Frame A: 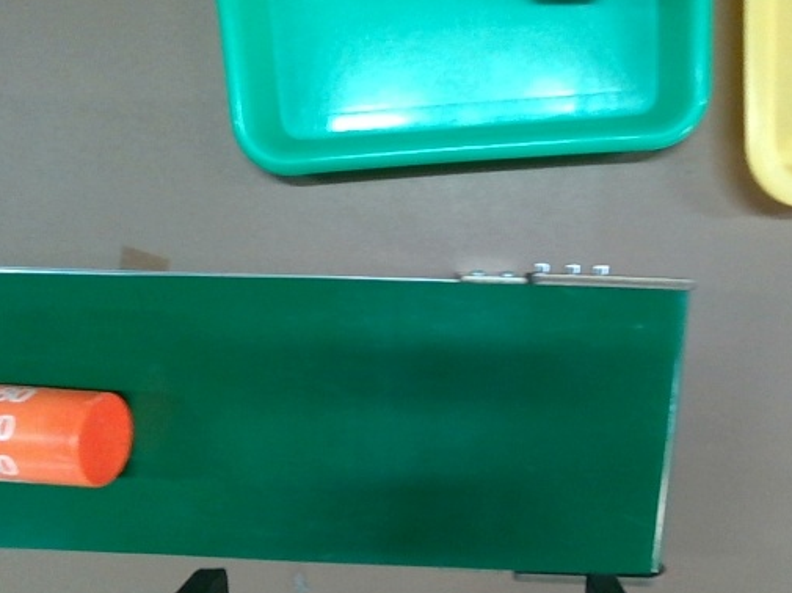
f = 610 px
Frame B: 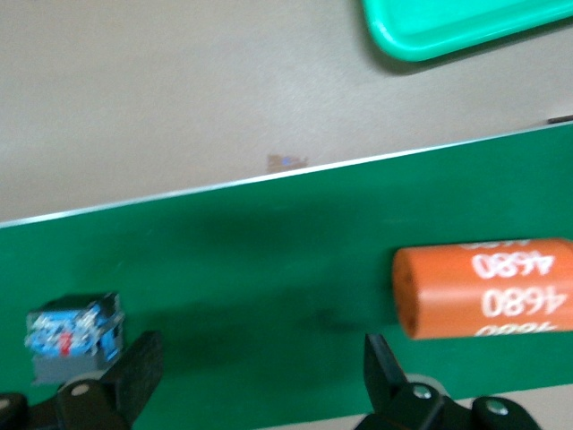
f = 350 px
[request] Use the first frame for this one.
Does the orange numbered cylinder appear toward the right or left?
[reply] left
